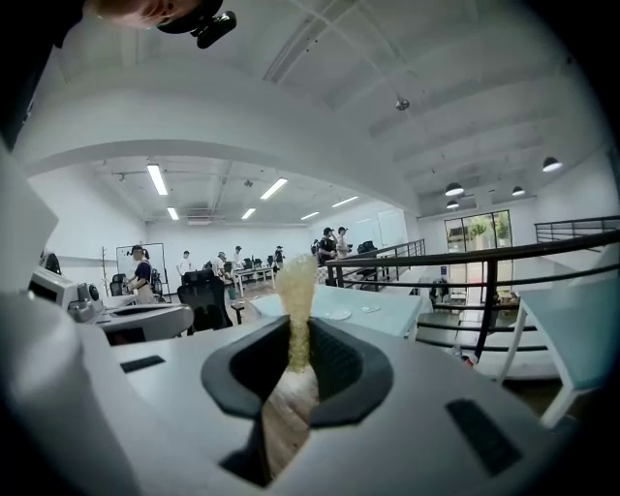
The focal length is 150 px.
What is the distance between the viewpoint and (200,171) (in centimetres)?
262.3

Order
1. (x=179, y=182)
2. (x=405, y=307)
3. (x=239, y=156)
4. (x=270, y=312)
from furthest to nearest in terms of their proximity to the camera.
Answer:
(x=179, y=182) > (x=239, y=156) > (x=270, y=312) > (x=405, y=307)

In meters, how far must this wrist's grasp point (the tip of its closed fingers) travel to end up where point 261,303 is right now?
1.28

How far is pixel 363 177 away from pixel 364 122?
4.265 ft

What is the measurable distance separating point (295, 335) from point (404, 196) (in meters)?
5.19

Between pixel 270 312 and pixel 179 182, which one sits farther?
pixel 179 182

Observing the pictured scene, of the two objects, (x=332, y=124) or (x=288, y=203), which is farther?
(x=288, y=203)

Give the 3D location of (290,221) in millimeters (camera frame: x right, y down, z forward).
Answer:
(-487, -1026, 5752)

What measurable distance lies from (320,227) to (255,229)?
8.405 ft

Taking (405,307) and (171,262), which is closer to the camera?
(405,307)

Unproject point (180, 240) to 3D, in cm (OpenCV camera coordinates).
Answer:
(-432.1, -22.7, 433.1)

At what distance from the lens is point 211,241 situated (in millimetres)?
4917

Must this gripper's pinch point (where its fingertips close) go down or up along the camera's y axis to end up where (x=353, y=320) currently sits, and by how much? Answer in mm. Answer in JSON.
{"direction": "down", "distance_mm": 358}

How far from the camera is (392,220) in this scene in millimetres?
4581

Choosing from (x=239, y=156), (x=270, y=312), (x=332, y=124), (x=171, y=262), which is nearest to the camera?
(x=270, y=312)

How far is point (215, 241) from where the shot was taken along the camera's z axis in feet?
16.40

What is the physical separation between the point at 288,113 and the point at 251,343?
7.183ft

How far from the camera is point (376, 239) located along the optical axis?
4.93 meters

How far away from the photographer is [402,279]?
3292mm

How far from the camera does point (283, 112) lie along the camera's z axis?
4.574ft

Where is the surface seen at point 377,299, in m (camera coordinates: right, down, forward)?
(0.544, 0.383, 0.961)

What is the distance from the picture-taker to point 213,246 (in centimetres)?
493.6

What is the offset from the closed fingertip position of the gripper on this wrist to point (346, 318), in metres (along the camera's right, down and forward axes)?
(0.263, 0.361, 0.676)

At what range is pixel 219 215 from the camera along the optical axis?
4.90 meters

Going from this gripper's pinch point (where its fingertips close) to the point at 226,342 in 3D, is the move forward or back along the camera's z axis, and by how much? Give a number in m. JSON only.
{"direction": "back", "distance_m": 0.047}

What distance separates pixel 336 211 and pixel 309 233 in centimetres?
143.8

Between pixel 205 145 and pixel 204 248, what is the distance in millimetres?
4786
